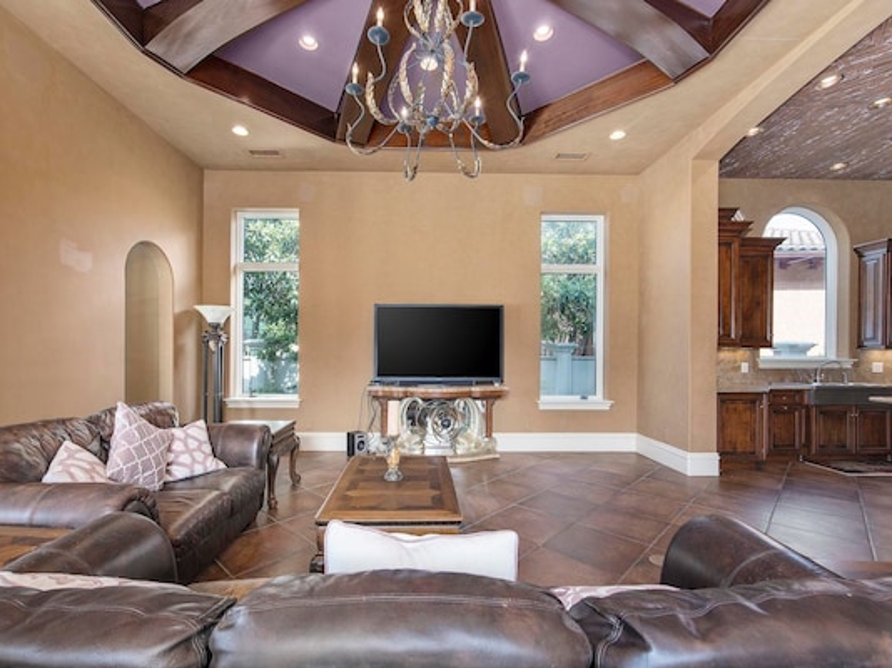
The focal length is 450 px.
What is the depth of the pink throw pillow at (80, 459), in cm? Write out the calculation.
Endpoints: (42, 480), (110, 480)
Physical span: about 32.3 cm
Apparent span = 110 - 42 = 68 px
Distance from the camera = focal length * physical span / apparent span = 450 * 32.3 / 68 = 213.7 cm
